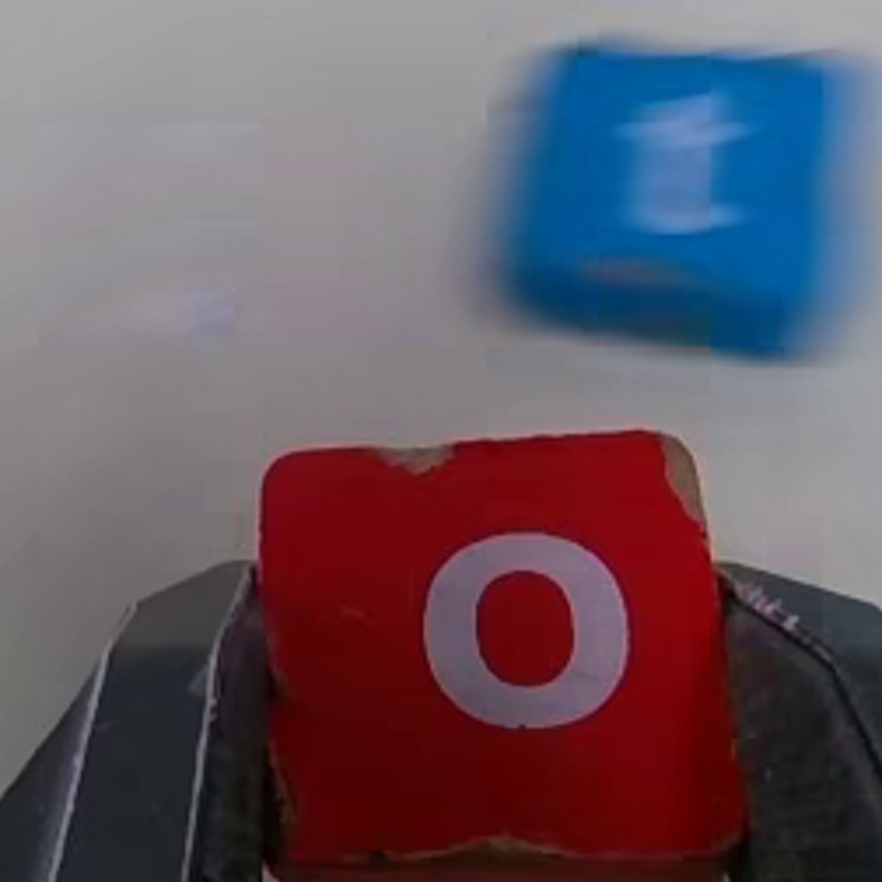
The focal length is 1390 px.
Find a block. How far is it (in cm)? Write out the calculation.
Pixel: (498, 715)
Endpoints: (278, 679), (722, 656)
Span in the image = √((722 − 278)² + (679 − 656)²) = 445 px
True span ≈ 3.0 cm
Depth = focal length × true span / span in the image = 1390 × 3.0 / 445 = 9.4 cm
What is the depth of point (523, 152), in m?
0.131
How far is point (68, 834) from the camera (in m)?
0.069
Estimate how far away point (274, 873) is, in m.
0.091
